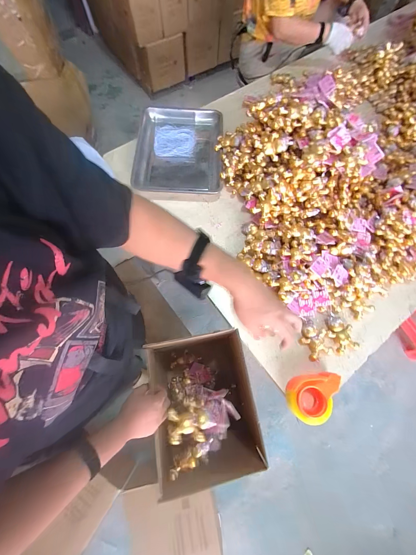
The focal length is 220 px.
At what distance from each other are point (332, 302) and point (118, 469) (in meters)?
1.095

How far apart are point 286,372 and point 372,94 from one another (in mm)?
1304

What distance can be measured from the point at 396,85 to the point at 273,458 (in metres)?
1.925

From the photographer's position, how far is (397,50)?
1023 millimetres

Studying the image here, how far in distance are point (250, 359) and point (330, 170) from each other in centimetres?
105.5

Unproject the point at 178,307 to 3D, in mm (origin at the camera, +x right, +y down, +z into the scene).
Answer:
(-190, 194, 1446)

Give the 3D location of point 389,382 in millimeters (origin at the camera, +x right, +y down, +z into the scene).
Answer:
(1052, 606, 1295)

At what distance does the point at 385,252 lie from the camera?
0.777 metres

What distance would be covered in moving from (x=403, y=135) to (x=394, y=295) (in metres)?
0.709

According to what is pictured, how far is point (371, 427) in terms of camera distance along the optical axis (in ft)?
4.000

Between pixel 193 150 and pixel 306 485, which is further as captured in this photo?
pixel 306 485

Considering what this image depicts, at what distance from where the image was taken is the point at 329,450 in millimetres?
1153

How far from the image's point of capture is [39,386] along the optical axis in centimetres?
24.0

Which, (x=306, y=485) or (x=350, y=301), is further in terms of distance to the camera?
(x=306, y=485)

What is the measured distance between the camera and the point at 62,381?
0.883 ft

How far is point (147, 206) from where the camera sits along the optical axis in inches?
13.55

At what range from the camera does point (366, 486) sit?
3.657 feet

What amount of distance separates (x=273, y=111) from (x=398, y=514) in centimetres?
190.8

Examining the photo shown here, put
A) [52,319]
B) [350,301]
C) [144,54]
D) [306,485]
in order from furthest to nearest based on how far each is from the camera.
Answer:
[144,54]
[306,485]
[350,301]
[52,319]

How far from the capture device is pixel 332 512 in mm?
1081

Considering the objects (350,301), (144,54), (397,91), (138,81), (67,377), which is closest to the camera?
(67,377)

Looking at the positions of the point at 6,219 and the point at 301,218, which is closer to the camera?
the point at 6,219

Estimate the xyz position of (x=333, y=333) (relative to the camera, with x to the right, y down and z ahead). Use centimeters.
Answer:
(39.1, 17.4, 69.6)
